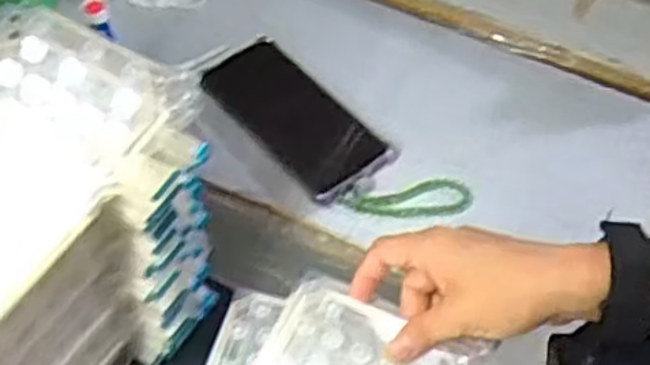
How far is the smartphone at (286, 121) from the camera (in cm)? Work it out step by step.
Edge pixels: (228, 54), (357, 182)
Actual span across the line of sight: about 14.9 cm
Span in pixels = sqrt((357 - 228)^2 + (182 - 54)^2) = 182 px
Focal length: about 830 px
Depth = focal length * actual span / span in pixels = 830 * 14.9 / 182 = 68.0 cm
